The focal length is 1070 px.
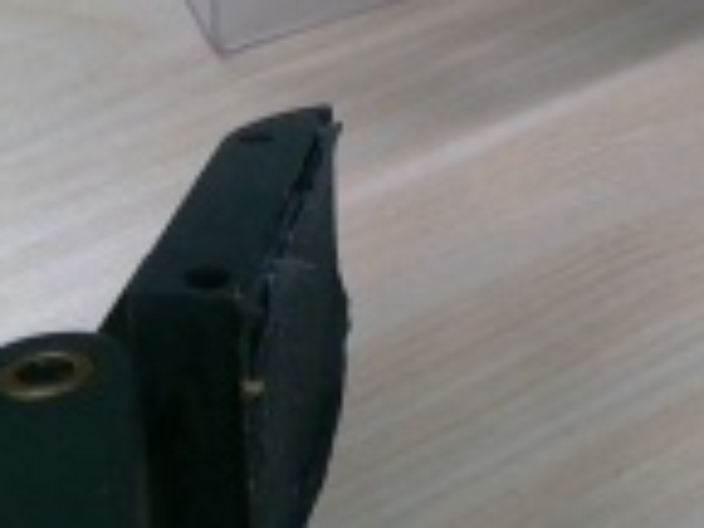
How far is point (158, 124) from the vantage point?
18.5cm

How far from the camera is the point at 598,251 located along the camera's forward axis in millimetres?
178

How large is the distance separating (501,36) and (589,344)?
6.5 centimetres

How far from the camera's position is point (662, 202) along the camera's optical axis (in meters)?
0.184

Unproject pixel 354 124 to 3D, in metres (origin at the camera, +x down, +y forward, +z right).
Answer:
(-0.025, 0.187, 0.001)

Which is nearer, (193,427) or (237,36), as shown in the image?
(193,427)

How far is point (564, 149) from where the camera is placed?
0.188 metres

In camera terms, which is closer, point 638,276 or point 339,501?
point 339,501

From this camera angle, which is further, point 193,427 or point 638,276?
point 638,276

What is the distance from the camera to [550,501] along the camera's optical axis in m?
0.157

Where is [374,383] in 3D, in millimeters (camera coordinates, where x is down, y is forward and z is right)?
(18, 164, 4)

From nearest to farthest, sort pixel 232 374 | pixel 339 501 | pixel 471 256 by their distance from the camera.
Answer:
pixel 232 374, pixel 339 501, pixel 471 256

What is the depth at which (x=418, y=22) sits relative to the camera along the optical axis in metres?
0.200

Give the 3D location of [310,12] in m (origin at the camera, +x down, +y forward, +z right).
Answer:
(-0.046, 0.190, -0.007)

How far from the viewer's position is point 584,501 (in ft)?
0.515

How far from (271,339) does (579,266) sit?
0.354 ft

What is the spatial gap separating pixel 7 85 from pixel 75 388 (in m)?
0.128

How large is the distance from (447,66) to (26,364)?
13.4 cm

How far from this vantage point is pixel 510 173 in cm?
18.5

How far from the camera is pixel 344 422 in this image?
0.160m

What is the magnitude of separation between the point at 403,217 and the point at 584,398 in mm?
42

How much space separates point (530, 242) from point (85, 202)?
0.073 meters

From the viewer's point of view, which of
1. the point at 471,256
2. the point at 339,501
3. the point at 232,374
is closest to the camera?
the point at 232,374
